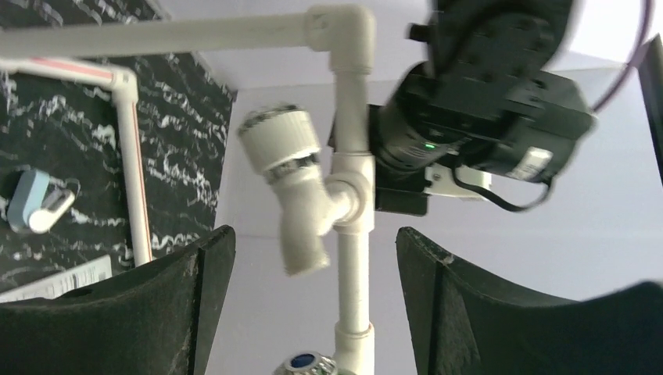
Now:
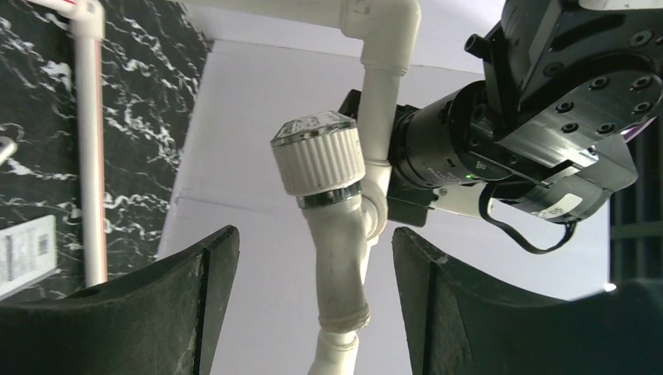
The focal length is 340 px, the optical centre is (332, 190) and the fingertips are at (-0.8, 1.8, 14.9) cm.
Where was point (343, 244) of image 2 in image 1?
[300, 205]
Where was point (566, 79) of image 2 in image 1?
[468, 32]
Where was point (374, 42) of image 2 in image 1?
[336, 50]
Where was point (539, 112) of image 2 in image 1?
[454, 69]
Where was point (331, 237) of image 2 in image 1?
[291, 200]
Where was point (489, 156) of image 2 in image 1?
[441, 123]
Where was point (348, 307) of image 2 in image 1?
[303, 251]
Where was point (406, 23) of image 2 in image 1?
[358, 27]
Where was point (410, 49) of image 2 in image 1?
[367, 48]
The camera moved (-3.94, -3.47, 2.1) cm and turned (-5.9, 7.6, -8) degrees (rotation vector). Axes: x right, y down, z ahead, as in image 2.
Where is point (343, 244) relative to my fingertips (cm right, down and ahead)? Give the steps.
Same point in image 1: (300, 205)
Lens distortion: small
With the camera's turn undone = (300, 205) rotated by (5.9, -7.6, 8) degrees = (254, 162)
Shift in x = 254 - 343 = -89 px
Pixels from centre = 254 - 332 = -78 px
Depth = (focal length * move right - pixels from centre * move ahead) / shift = (340 * (-3.94) - (-78) * 2.1) / (-89) = (-1339.6 - (-163.8)) / (-89) = -1175.8 / (-89) = 13.2 cm
Right of the camera = (x - centre x) * depth / focal length = (343 - 332) * 13.2 / 340 = 0.4 cm
Down from the camera = (y - centre y) * depth / focal length = (244 - 190) * 13.2 / 340 = 2.1 cm
From the fingertips = (right, down, depth) - fingertips = (0.4, 2.1, 13.2) - (-0.8, 1.8, 14.9) = (1.2, 0.3, -1.7) cm
Between the fingers? maybe
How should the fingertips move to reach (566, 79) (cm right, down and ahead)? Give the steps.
Same point in image 1: (468, 32)
Lens distortion: small
With the camera's turn undone = (468, 32) rotated by (5.9, -7.6, 8) degrees = (446, 14)
Shift in x = 446 - 566 = -120 px
Pixels from centre = 446 - 332 = 114 px
Depth = (focal length * move right - pixels from centre * move ahead) / shift = (340 * (-3.94) - 114 * 2.1) / (-120) = (-1339.6 - 239.4) / (-120) = -1579 / (-120) = 13.2 cm
Right of the camera = (x - centre x) * depth / focal length = (566 - 332) * 13.2 / 340 = 9.1 cm
Down from the camera = (y - centre y) * depth / focal length = (79 - 190) * 13.2 / 340 = -4.3 cm
From the fingertips = (right, down, depth) - fingertips = (9.1, -4.3, 13.2) - (-0.8, 1.8, 14.9) = (9.9, -6.1, -1.7) cm
Between the fingers? no
